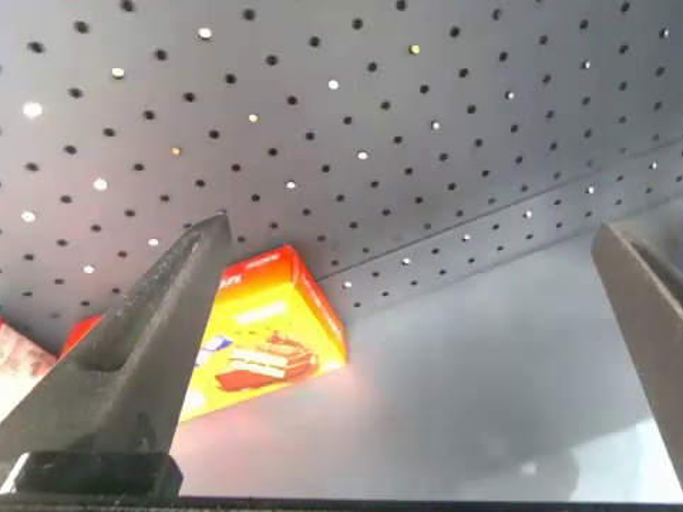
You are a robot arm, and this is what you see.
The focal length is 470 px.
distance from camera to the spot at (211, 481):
13.4 inches.
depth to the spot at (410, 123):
11.6 inches.
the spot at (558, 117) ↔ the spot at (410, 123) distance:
4.0 inches.
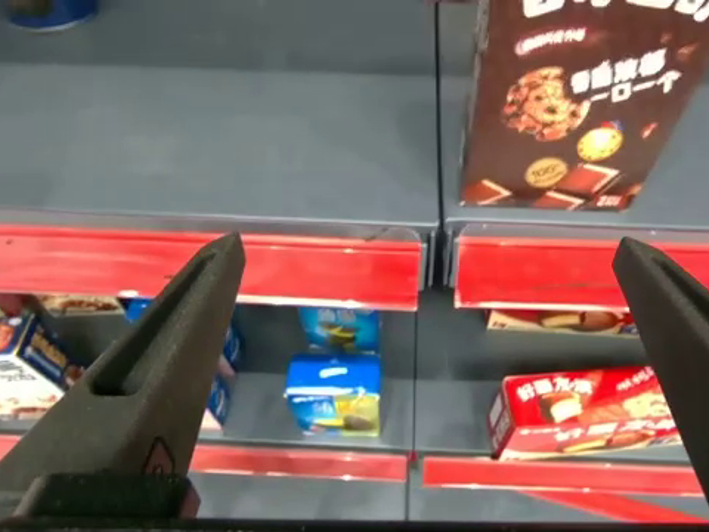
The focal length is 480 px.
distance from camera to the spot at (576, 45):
7.3 inches.
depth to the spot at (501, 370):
24.7 inches.
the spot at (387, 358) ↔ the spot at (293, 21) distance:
16.7 inches.
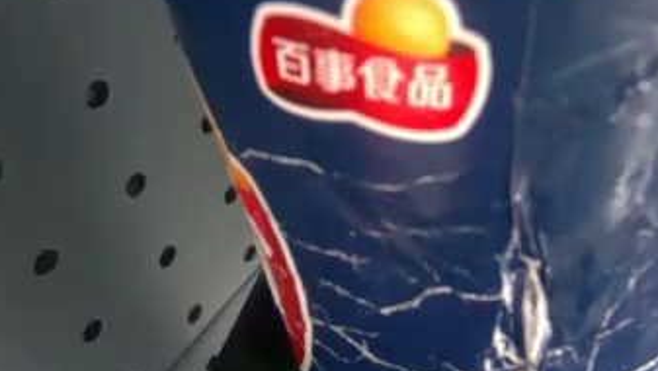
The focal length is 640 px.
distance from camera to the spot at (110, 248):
5.8 inches.
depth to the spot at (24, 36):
4.7 inches.
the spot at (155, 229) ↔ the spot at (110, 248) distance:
0.5 inches.
